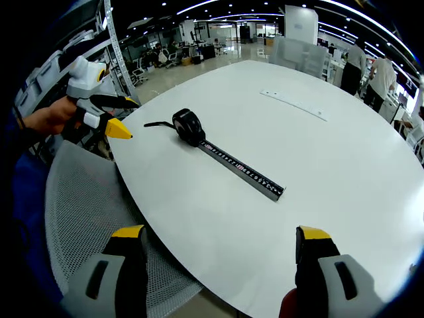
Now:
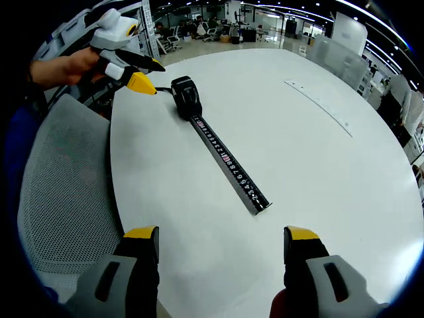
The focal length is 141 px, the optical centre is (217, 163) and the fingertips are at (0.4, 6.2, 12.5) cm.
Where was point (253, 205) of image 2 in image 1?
[273, 194]
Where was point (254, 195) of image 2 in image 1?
[271, 186]
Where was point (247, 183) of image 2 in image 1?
[263, 180]
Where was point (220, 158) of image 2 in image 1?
[236, 168]
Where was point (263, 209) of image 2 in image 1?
[281, 194]
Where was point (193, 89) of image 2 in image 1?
[196, 119]
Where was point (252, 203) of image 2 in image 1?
[272, 192]
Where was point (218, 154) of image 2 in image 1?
[234, 166]
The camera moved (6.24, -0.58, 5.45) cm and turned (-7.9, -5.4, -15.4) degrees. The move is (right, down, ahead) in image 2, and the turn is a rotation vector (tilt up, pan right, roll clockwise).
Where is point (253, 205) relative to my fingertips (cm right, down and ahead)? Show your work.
In image 1: (273, 194)
Lens distortion: too large to triangulate
Depth ≈ 18.6 cm
Right of the camera ≈ 5.0 cm
Down from the camera ≈ 6.0 cm
From the fingertips = (right, down, depth) − fingertips = (5.0, 6.0, 18.6) − (0.4, 6.2, 12.5) = (4.6, -0.2, 6.1) cm
Would the fingertips close on that exact spot? no
